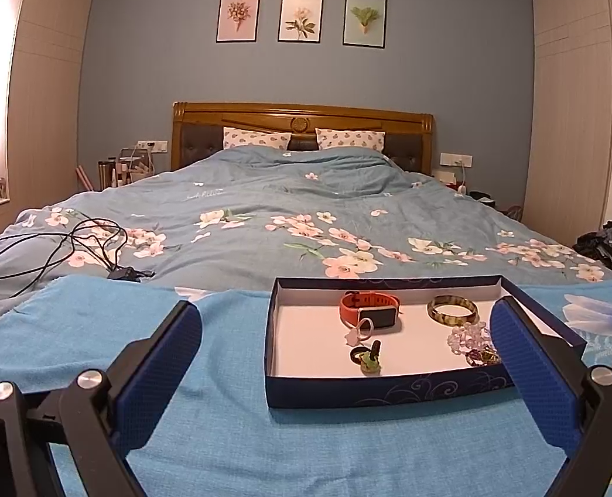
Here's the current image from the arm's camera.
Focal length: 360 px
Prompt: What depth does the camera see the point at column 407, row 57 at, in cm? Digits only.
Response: 217.9

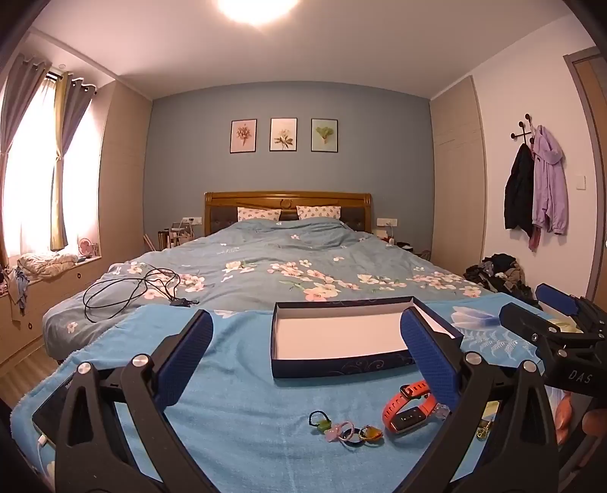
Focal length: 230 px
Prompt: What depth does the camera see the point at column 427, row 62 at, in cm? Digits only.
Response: 153.5

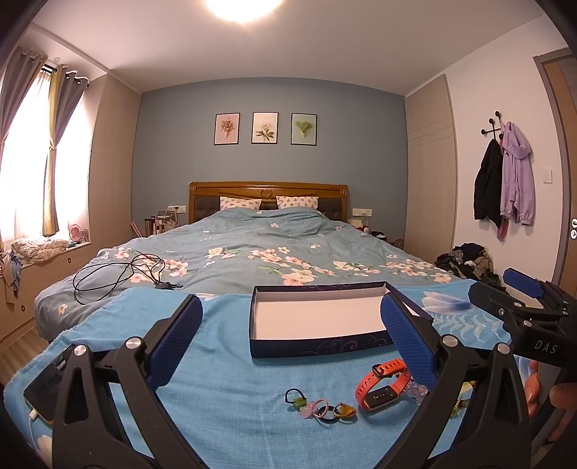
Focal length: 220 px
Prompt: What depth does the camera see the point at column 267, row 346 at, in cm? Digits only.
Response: 26.5

